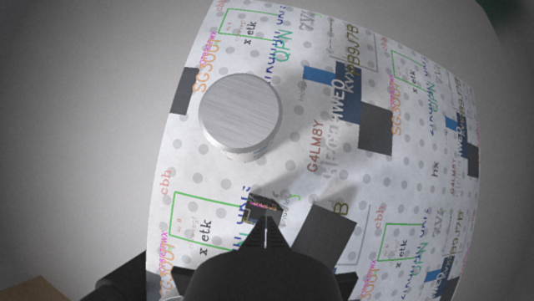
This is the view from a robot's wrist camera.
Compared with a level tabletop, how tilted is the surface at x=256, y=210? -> 0°
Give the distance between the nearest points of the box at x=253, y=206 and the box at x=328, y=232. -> 48 mm
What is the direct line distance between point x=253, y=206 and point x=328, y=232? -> 89 mm
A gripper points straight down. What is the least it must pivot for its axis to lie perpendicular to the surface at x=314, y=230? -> 90°
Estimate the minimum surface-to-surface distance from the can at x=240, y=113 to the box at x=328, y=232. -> 95 mm
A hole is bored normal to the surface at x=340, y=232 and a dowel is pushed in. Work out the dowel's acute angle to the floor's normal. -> 0°
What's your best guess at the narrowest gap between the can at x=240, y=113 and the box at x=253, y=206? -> 40 mm
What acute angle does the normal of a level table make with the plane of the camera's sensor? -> 82°
